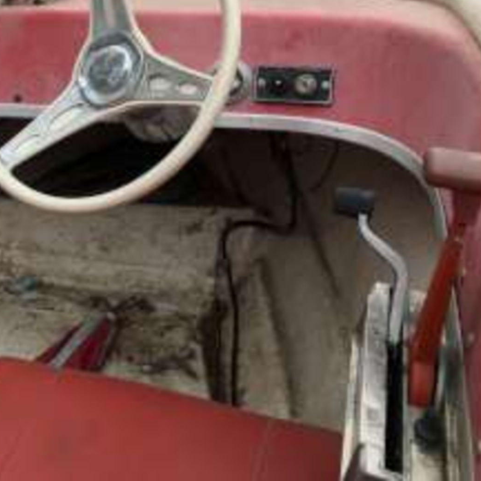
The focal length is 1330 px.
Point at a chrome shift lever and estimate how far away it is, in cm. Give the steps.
Pixel: (385, 251)
Edges: (349, 187), (401, 340)
Apparent span = √((401 - 349)² + (340 - 187)²) = 162 px
Physical span ≈ 17.9 cm
Depth = focal length · physical span / apparent span = 1330 · 17.9 / 162 = 147.0 cm
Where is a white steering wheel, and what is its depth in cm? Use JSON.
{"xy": [106, 67], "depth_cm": 170.1}
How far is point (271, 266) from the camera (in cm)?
240.1
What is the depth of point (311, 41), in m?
1.768
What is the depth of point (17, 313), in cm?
247.2
